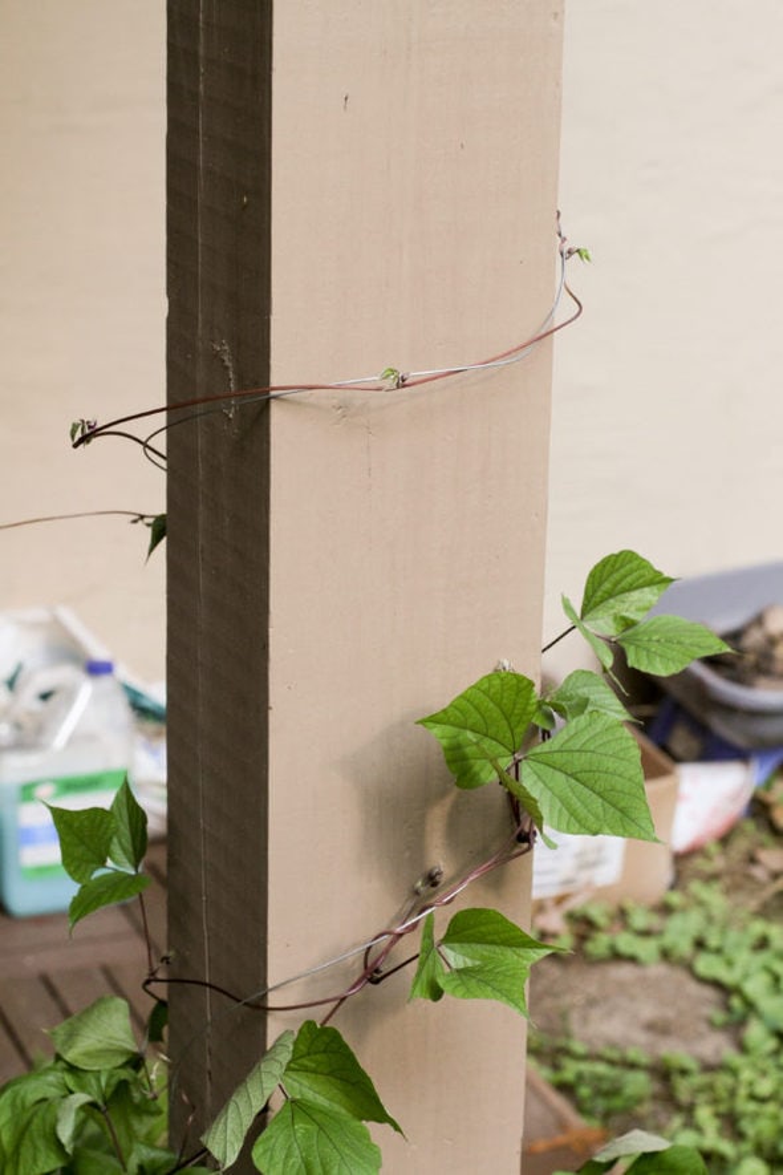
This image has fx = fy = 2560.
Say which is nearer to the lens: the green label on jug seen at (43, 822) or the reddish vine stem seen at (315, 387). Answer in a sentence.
Depth-wise, of the green label on jug seen at (43, 822) and the reddish vine stem seen at (315, 387), the nearer is the reddish vine stem.
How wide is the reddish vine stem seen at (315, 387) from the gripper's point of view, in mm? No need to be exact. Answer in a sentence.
The real-world width of the reddish vine stem seen at (315, 387) is close to 2 mm.
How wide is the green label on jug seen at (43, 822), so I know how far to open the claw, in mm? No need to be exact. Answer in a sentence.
The real-world width of the green label on jug seen at (43, 822) is close to 106 mm.
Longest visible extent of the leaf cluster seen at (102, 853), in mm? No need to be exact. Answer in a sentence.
Physically, the leaf cluster seen at (102, 853) is about 68 mm in length.
